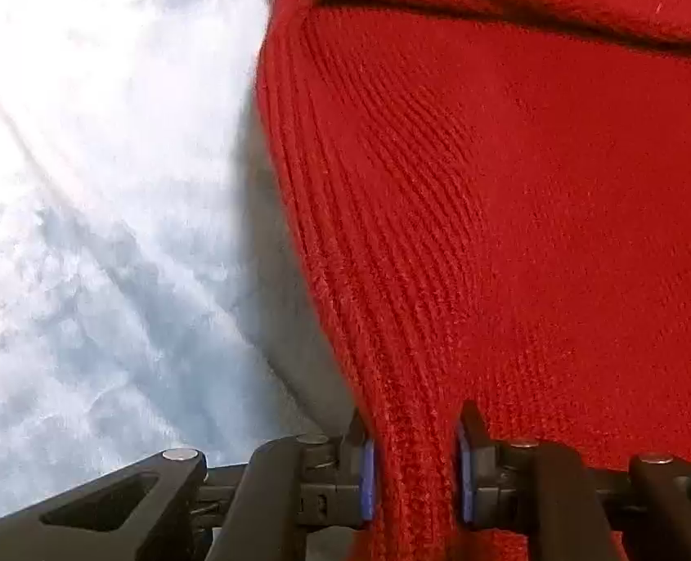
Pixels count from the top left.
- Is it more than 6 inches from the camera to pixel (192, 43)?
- Yes
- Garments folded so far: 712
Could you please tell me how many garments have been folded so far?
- 712 garments
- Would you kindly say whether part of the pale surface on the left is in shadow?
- Yes, it is
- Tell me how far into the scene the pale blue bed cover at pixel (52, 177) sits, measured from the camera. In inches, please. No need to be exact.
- About 12 inches
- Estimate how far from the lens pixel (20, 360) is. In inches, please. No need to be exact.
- About 10 inches
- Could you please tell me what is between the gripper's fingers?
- Ribbed red knitted fabric
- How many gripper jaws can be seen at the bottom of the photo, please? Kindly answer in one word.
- Two
